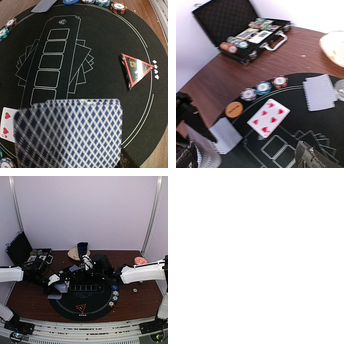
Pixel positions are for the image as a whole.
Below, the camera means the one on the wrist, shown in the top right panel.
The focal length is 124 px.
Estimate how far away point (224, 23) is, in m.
0.526
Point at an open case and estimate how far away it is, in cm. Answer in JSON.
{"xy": [243, 31], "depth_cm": 56.9}
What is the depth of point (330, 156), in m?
0.174
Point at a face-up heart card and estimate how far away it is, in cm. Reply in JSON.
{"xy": [269, 117], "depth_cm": 28.1}
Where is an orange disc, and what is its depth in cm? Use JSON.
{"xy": [234, 109], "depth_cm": 32.8}
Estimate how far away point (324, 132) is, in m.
0.209
